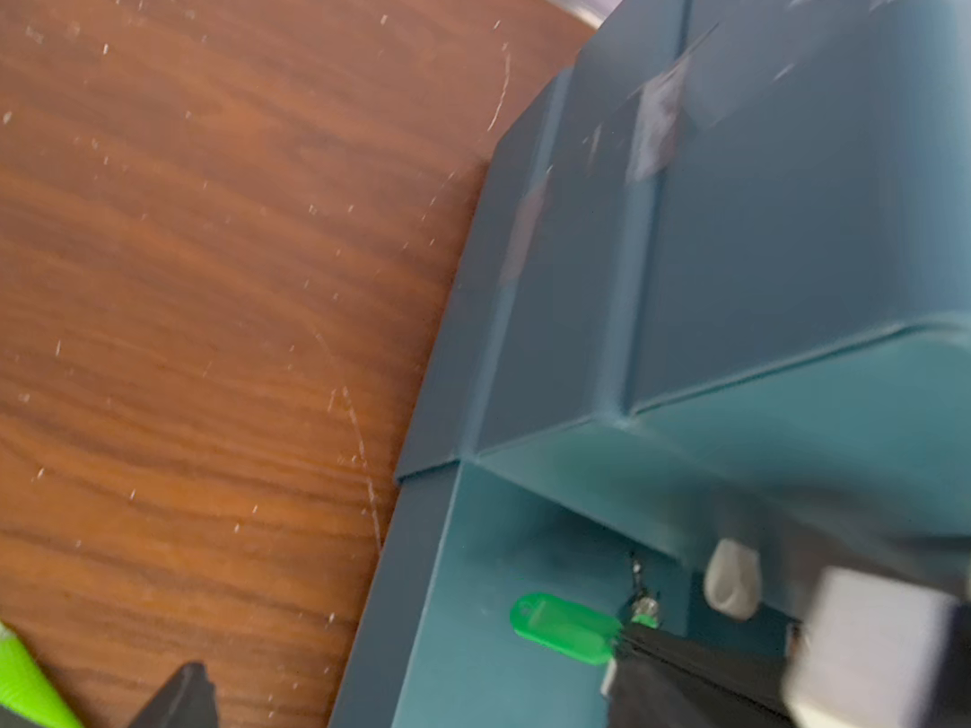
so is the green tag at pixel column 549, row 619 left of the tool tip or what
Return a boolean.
False

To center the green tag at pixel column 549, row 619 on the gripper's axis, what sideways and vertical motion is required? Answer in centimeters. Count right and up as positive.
[5.8, -12.6]

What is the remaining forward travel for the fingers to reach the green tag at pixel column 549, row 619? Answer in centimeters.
11.2

